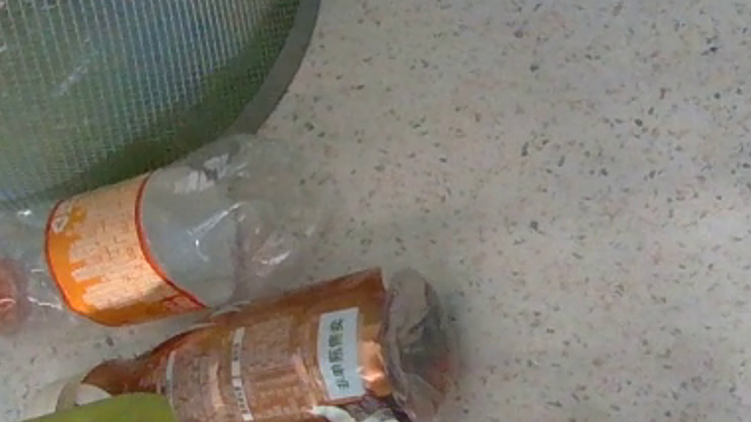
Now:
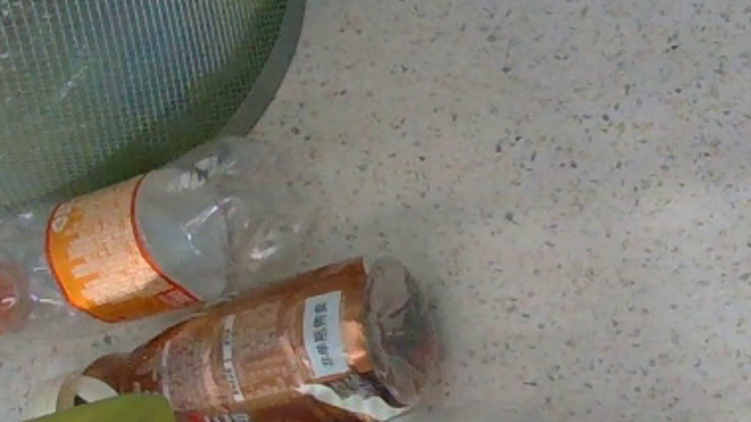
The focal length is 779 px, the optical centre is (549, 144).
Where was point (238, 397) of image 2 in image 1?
[247, 416]
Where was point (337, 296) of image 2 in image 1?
[354, 313]
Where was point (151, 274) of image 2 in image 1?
[156, 279]
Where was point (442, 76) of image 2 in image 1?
[466, 72]
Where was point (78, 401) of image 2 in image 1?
[78, 405]
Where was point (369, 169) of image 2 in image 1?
[386, 169]
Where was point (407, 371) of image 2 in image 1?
[425, 391]
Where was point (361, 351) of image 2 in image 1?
[378, 373]
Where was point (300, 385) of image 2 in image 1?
[313, 406]
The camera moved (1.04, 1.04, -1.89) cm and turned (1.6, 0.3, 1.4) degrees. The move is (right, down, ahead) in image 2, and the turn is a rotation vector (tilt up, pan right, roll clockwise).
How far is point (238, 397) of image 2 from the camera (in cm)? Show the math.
Match in image 1: (247, 416)
Lens distortion: small
Without the rotation = (247, 416) rotated by (-1.6, -0.3, -1.4) degrees = (246, 449)
Shift in y = 449 − 397 = 52 px
Pixels from centre = 449 − 144 = 305 px
Depth = (focal length × move down − pixels from centre × move ahead) ÷ shift = (779 × 1.04 − 305 × (-1.89)) ÷ 52 = (810.16 − (-576.45)) ÷ 52 = 1386.61 ÷ 52 = 26.7 cm
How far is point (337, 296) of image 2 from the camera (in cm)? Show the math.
Match in image 1: (354, 313)
Lens distortion: small
Without the rotation = (354, 313) rotated by (-1.6, -0.3, -1.4) degrees = (353, 341)
Shift in y = 341 − 296 = 45 px
Pixels from centre = 341 − 144 = 197 px
Depth = (focal length × move down − pixels from centre × move ahead) ÷ shift = (779 × 1.04 − 197 × (-1.89)) ÷ 45 = (810.16 − (-372.33)) ÷ 45 = 1182.49 ÷ 45 = 26.3 cm
